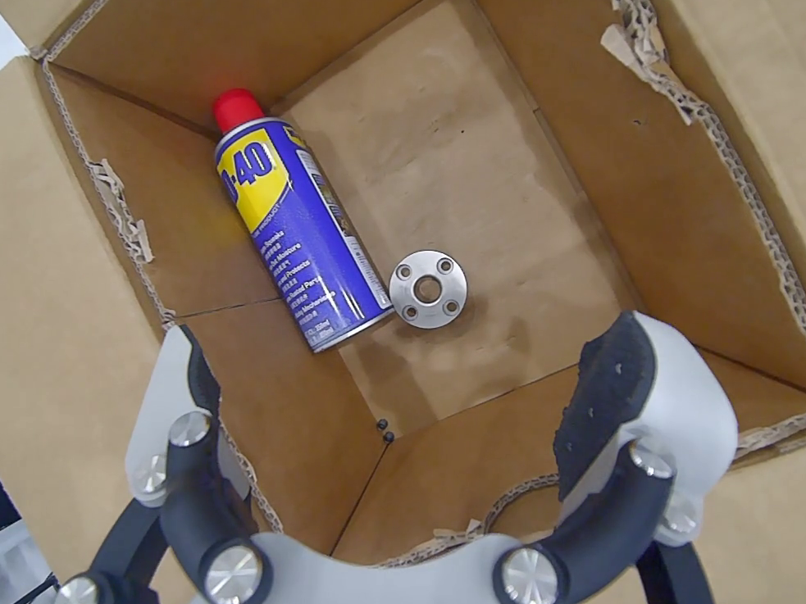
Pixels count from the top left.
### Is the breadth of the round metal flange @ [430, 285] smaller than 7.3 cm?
Yes

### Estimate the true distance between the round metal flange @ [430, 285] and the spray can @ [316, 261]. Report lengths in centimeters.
About 8.9 cm, straight-line.

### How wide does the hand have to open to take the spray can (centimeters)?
It measures about 6.2 cm.

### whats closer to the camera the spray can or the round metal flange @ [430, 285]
Closer: the spray can

